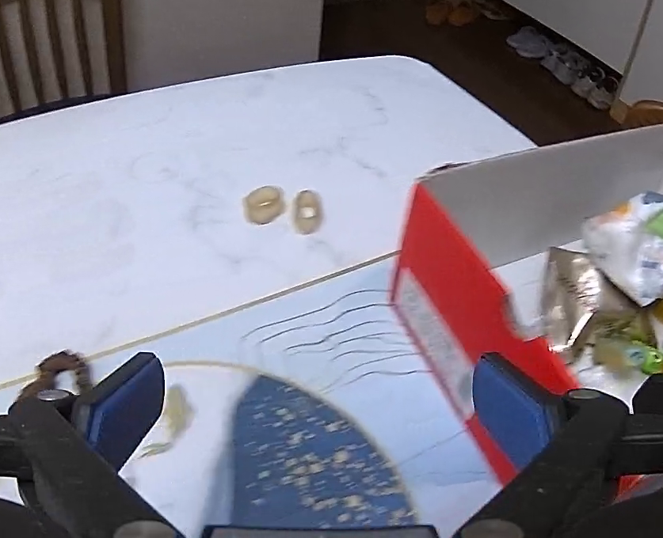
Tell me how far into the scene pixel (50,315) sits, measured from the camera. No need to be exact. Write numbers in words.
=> thirty-nine centimetres
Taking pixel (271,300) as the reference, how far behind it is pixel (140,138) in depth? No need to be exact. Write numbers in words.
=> eleven centimetres
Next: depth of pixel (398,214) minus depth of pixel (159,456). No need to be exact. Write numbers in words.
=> sixteen centimetres
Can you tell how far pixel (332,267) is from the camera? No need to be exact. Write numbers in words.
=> forty-four centimetres
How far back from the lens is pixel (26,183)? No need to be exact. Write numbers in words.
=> forty-seven centimetres
